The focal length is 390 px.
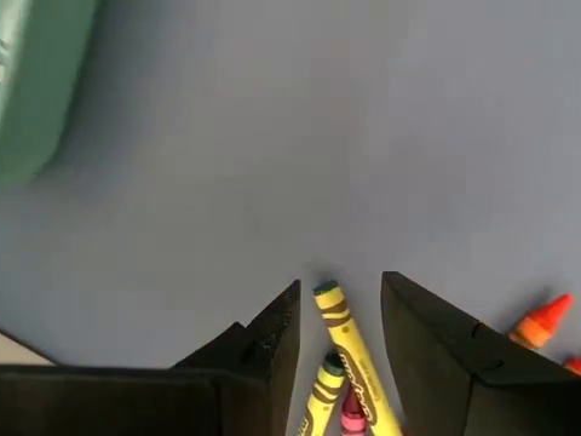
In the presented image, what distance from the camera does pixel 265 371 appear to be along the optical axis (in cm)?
5.6

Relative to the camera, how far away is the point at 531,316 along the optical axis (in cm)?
12.4

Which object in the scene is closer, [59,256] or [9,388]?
[9,388]

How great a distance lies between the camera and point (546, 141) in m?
0.114

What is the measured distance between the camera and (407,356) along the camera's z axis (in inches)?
3.29

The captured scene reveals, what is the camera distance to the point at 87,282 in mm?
133

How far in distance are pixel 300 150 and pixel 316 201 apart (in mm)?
16

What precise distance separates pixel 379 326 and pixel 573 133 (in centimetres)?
8.3

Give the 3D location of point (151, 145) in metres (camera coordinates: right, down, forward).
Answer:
(-0.043, -0.022, 0.121)

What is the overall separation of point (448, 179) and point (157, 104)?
0.091 metres

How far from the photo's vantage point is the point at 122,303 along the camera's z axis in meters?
0.134

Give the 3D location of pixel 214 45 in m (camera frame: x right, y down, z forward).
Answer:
(-0.022, -0.050, 0.114)

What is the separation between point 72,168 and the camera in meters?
0.124

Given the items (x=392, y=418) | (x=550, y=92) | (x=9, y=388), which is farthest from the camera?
(x=392, y=418)

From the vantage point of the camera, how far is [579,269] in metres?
0.122

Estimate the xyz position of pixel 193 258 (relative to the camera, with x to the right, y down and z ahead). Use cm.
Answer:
(-3.2, 1.3, 12.9)

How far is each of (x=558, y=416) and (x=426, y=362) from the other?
0.033 m

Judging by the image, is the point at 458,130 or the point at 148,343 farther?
the point at 148,343

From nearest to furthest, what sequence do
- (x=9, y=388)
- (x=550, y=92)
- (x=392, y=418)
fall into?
(x=9, y=388) < (x=550, y=92) < (x=392, y=418)

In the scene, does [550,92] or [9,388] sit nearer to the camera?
[9,388]

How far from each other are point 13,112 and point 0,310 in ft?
0.276

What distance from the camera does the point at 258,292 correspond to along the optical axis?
0.130 meters

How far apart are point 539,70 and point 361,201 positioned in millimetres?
62
